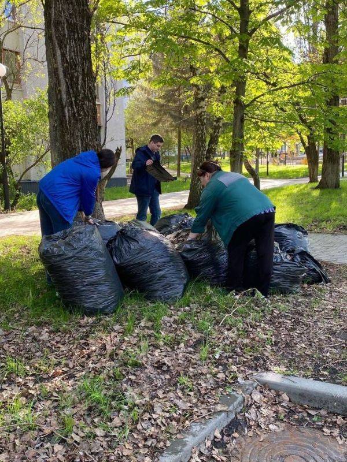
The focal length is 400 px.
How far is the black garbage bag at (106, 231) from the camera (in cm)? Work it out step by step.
Edges: (95, 221), (106, 244)
Real size ≈ 29.1 cm
Size in the image = sqrt((106 - 95)^2 + (244 - 221)^2) = 25 px
Depth = focal length * real size / size in the image = 400 * 29.1 / 25 = 465.6 cm
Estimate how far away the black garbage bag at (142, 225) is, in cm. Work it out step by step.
Edges: (127, 223), (158, 231)
Real size ≈ 34.4 cm
Size in the image = sqrt((158 - 127)^2 + (231 - 223)^2) = 32 px
Depth = focal length * real size / size in the image = 400 * 34.4 / 32 = 430.0 cm
